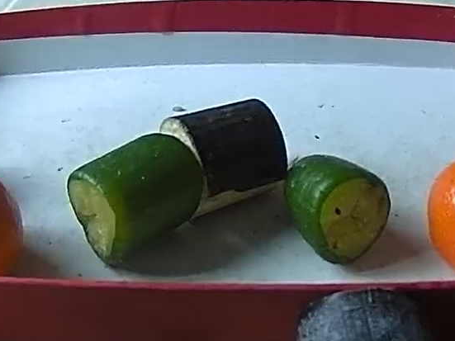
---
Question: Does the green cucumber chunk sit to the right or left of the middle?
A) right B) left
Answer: B

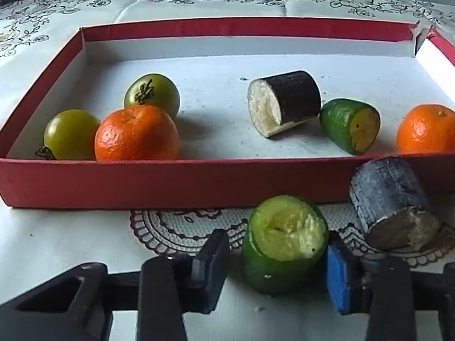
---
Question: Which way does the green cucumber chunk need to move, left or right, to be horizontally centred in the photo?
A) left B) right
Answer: A

